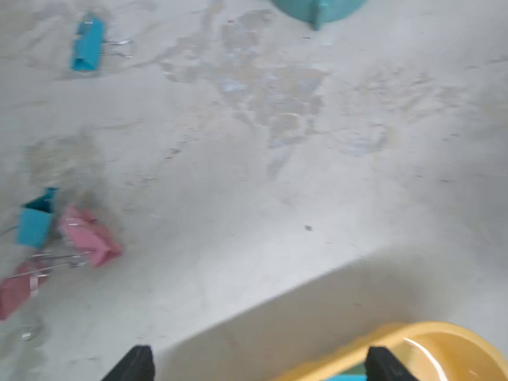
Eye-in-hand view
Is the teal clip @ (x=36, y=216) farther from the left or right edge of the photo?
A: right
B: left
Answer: A
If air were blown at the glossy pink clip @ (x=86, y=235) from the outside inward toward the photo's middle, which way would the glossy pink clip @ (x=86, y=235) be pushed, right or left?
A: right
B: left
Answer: A
